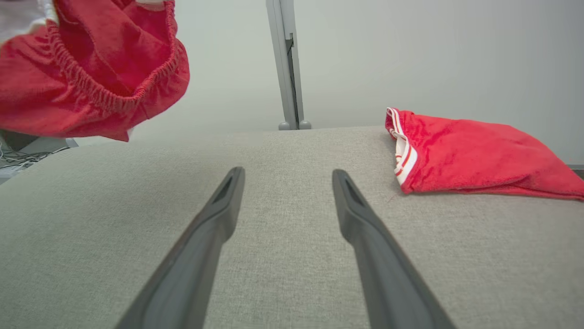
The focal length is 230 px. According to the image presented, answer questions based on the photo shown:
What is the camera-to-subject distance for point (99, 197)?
337mm

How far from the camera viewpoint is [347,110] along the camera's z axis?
0.688 meters

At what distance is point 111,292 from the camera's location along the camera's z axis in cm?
21.4

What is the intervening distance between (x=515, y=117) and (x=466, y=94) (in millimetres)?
166

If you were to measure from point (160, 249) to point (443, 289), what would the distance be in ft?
0.923

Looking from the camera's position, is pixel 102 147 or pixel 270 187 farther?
pixel 102 147

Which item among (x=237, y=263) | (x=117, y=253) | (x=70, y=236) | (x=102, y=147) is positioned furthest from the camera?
(x=102, y=147)

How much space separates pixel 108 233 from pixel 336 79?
60.9 cm

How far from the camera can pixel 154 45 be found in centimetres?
18.7

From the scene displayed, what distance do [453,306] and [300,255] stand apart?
0.132m

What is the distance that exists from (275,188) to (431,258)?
187mm

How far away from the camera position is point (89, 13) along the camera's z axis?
0.520 ft

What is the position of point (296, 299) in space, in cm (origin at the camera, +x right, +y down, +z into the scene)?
(0.4, 11.8, 19.1)

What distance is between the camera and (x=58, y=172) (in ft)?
1.442

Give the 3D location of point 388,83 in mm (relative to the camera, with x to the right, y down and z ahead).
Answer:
(272, -219, 620)

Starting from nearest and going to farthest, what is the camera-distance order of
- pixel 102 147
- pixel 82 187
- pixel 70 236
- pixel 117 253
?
pixel 117 253, pixel 70 236, pixel 82 187, pixel 102 147

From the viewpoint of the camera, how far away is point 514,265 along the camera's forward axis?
0.190m

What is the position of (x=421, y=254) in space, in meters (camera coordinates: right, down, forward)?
(0.124, 0.087, 0.208)

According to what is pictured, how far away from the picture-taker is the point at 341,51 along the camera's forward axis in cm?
59.4

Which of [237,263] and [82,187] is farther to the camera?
[82,187]

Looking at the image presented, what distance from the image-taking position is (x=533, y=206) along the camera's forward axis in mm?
235

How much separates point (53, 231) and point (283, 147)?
35.2 centimetres

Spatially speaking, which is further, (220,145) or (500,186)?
(220,145)
